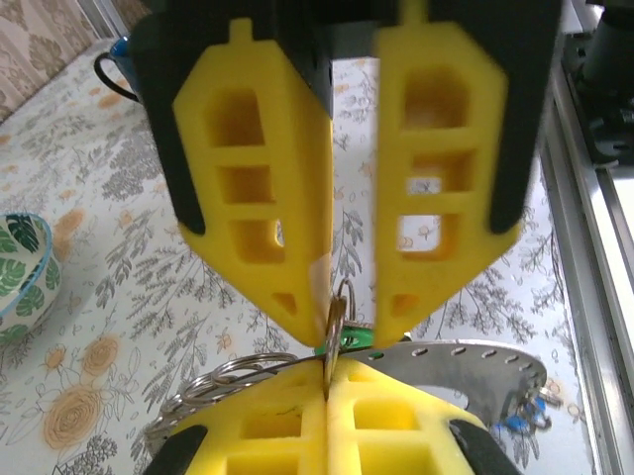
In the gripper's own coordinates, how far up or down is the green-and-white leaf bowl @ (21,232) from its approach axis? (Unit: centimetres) Down 6.4 cm.
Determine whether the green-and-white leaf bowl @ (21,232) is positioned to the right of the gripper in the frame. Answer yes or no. No.
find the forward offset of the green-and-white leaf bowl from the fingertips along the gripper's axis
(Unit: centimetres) Around 22.2 cm.
